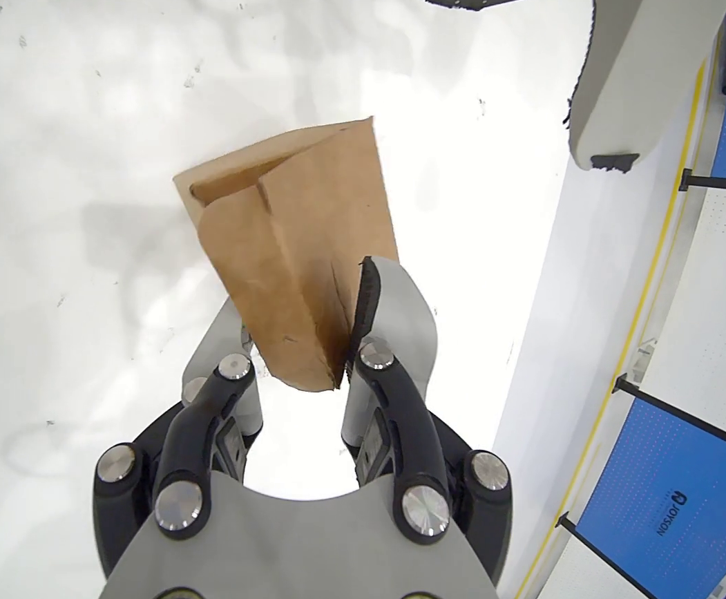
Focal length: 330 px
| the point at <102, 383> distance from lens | 18.7 cm |
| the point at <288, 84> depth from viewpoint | 18.9 cm |
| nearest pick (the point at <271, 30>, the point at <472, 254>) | the point at <271, 30> |
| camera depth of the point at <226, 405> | 7.9 cm |
